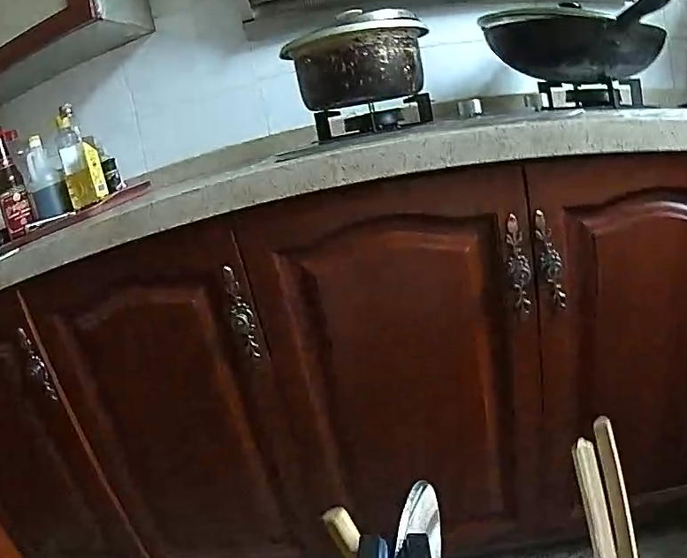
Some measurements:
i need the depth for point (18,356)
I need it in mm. 841 mm.
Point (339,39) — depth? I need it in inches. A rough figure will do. 32 in.
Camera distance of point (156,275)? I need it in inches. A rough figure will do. 31 in.
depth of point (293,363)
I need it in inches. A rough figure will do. 32 in.
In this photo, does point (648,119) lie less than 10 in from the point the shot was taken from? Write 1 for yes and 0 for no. 0
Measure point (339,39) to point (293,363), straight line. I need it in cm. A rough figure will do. 52 cm.
